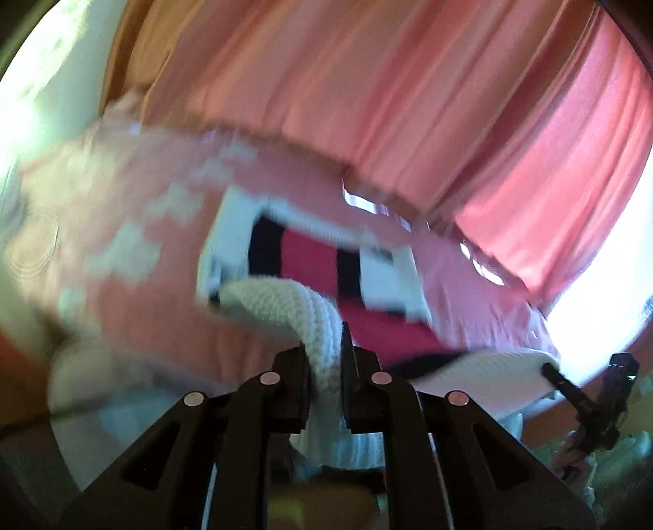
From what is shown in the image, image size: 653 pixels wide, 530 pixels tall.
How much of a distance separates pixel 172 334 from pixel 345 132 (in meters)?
0.605

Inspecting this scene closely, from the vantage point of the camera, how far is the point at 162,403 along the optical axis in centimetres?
19.6

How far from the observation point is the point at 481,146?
57.7 centimetres

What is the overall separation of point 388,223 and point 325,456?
71.1cm

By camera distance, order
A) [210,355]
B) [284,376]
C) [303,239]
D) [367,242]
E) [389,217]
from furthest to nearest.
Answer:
[389,217] → [367,242] → [303,239] → [210,355] → [284,376]

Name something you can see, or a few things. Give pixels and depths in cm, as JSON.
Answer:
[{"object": "sweater", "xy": [310, 261], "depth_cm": 42.9}]

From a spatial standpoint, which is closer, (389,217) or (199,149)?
(199,149)

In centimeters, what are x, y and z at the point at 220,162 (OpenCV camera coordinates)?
(-26.4, -26.2, 55.0)

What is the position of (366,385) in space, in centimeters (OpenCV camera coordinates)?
(1.3, 3.8, 7.4)

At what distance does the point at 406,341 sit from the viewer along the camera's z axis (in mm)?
413

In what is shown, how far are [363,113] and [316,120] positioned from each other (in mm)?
122

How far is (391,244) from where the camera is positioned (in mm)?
648

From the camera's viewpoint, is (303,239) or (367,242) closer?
(303,239)

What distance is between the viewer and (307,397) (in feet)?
0.246

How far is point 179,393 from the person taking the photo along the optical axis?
215 mm

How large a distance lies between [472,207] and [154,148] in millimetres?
982

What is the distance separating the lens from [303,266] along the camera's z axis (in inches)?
16.17

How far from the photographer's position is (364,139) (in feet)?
1.993
